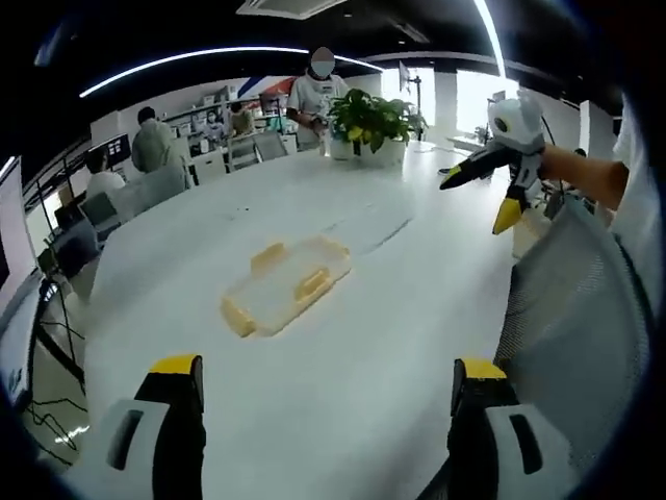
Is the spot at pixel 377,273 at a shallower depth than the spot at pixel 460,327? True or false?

false

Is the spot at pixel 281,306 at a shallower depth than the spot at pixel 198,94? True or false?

true

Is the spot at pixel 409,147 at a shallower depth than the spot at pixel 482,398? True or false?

false

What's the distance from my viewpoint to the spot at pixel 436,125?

459.7 cm

